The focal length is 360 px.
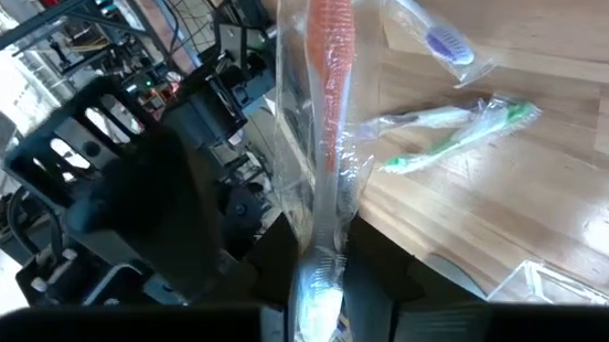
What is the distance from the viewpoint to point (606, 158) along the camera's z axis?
7.75 inches

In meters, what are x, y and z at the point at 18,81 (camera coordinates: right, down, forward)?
(-2.510, -0.788, 3.004)

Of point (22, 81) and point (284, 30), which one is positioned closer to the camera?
point (284, 30)

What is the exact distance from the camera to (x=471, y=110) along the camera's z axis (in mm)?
254

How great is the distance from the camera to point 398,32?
265mm

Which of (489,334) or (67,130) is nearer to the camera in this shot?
(489,334)

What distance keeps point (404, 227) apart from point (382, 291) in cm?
48.4

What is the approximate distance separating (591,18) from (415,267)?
16.1cm

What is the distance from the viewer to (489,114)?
0.242 meters

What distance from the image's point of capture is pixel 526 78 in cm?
20.3

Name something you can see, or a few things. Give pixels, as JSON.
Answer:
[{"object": "clear-wrapped orange toothbrush", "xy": [331, 65]}]

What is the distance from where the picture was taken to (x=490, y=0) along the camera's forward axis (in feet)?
0.624

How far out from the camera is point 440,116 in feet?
0.944

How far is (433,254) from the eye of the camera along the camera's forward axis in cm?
50.4

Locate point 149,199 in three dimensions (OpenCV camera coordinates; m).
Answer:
(-0.060, 0.011, 0.136)

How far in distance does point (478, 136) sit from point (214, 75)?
0.312m

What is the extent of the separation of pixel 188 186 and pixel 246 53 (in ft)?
1.201

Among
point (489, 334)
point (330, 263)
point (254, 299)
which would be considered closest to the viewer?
point (489, 334)
